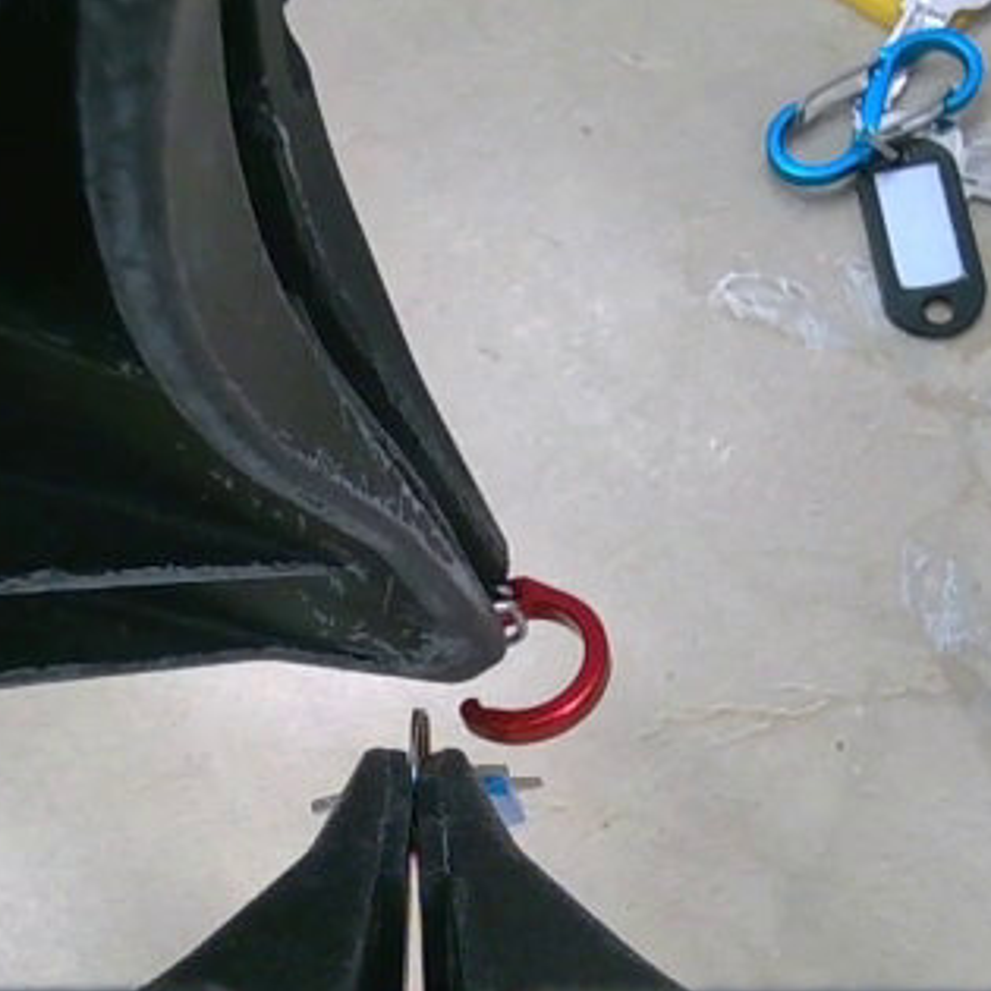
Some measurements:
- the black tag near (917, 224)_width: 2.2 centimetres
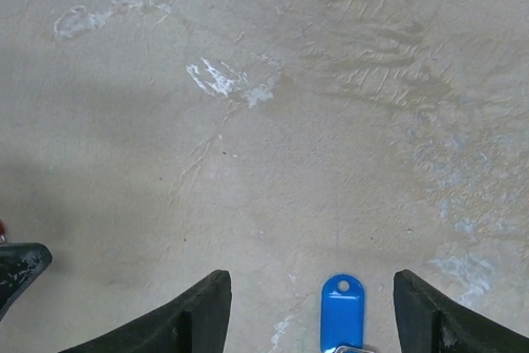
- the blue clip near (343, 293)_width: 2.2 centimetres
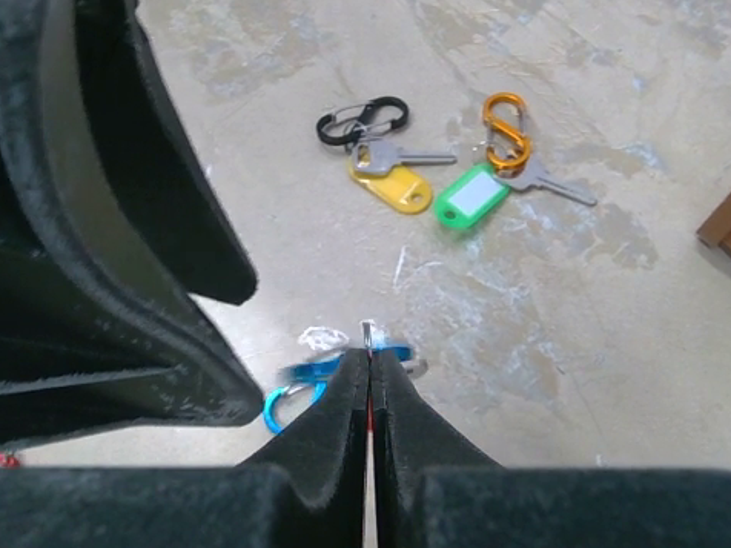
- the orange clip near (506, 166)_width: 2.0 centimetres
